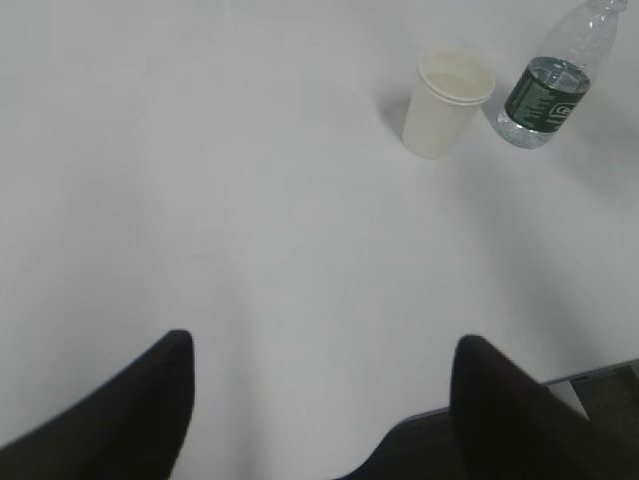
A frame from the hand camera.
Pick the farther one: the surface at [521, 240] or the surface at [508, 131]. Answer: the surface at [508, 131]
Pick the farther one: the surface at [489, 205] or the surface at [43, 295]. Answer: the surface at [489, 205]
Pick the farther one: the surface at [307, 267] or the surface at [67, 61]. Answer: the surface at [67, 61]
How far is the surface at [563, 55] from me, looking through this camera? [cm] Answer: approx. 44cm
